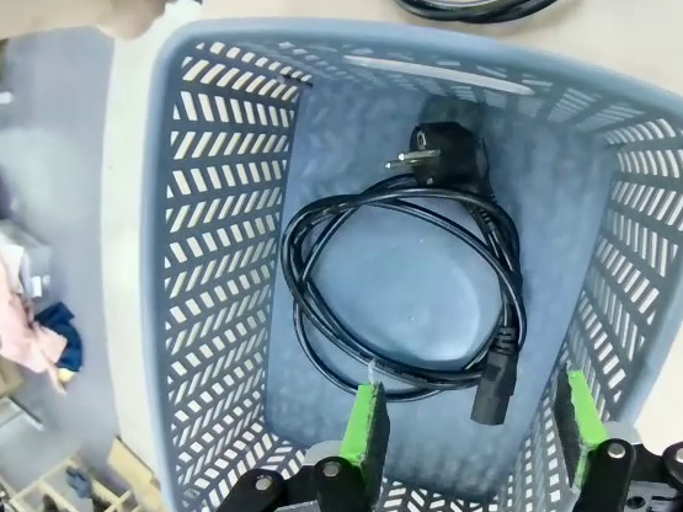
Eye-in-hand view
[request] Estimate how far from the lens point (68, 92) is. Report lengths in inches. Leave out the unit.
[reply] 60.0
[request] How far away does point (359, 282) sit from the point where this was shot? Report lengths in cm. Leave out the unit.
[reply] 29.1
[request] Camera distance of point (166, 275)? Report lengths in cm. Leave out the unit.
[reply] 20.9
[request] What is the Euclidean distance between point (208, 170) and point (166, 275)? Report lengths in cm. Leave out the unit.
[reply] 5.7
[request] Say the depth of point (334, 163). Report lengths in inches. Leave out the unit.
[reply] 10.9
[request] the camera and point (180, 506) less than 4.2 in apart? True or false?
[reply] false
